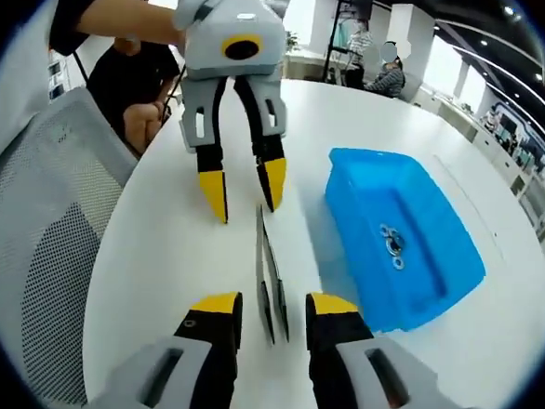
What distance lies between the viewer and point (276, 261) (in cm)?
15.4

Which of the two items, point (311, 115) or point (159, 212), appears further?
point (311, 115)

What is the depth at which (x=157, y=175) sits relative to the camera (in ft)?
0.712

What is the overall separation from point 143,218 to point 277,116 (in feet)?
0.543

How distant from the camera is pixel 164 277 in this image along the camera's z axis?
135mm

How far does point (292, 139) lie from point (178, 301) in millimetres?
256

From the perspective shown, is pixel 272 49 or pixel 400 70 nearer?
pixel 272 49

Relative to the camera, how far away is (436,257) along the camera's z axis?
0.482 ft

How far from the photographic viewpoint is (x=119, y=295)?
0.116 metres

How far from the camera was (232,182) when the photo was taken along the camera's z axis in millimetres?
213

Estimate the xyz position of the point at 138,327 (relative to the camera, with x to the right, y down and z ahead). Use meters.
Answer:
(-0.104, 0.094, 0.102)

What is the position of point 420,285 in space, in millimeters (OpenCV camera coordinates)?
(139, 77, 134)

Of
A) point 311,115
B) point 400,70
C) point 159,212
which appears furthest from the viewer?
point 400,70

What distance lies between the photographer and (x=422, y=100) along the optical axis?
2077 millimetres

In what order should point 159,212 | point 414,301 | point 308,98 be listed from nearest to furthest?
point 414,301, point 159,212, point 308,98

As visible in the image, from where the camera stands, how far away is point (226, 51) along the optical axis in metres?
0.097

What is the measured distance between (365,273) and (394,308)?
41 mm

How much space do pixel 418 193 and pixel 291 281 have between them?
0.175m

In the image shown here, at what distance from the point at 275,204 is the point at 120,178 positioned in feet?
0.734

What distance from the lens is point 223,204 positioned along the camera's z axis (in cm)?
16.2

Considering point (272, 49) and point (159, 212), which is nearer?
point (272, 49)

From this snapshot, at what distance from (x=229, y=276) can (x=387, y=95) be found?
7.273 feet

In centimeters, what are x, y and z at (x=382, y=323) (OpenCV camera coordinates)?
(7.4, 8.0, 9.9)
